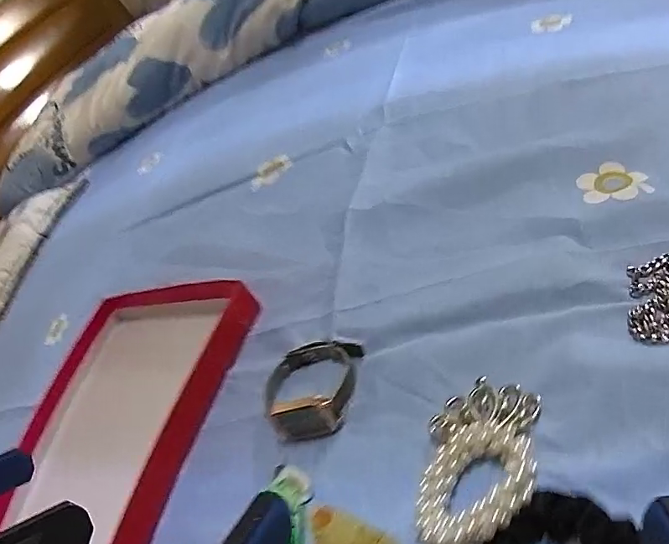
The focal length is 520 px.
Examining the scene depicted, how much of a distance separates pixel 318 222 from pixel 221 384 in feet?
0.479

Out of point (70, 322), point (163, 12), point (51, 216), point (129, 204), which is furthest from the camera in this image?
point (163, 12)

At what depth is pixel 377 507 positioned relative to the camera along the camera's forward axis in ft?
0.715

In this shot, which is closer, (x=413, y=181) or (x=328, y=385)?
(x=328, y=385)

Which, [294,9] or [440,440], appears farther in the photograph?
[294,9]

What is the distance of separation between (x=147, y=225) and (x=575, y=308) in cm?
50.9

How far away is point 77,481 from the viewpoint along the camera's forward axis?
1.152 feet

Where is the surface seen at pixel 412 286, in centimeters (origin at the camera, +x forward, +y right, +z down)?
(30.7, 4.7, 0.9)

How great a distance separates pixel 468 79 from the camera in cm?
46.7

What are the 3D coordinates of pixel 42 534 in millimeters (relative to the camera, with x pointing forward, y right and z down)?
(147, -112, 84)

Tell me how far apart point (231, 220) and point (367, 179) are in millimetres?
146

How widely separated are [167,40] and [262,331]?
777 mm

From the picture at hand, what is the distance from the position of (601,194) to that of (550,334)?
111 millimetres

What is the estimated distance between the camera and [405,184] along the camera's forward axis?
1.251ft

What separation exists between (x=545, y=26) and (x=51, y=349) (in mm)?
655

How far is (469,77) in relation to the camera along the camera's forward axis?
1.547ft

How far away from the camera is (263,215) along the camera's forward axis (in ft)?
1.516

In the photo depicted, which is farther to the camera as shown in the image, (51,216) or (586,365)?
(51,216)

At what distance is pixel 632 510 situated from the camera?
0.158m

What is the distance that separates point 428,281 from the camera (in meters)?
0.304

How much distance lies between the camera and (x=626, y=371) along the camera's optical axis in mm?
202

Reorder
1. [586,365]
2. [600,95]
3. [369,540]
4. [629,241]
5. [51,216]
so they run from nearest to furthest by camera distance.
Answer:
[369,540]
[586,365]
[629,241]
[600,95]
[51,216]

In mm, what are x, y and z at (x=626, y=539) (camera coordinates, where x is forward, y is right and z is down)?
(137, 97, 90)
